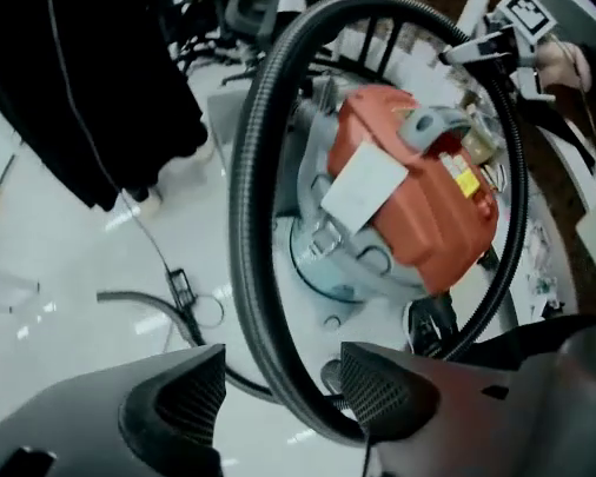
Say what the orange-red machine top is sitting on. The orange-red top is sitting on a rounded, light-colored canister.
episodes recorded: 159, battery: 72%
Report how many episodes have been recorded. 159 episodes
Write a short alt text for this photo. A gripper's view of an orange-red shop vacuum with a black hose looped in front of it on a shiny pale floor.
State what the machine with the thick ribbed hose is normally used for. Sucking up dust and debris
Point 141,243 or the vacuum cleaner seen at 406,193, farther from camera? point 141,243
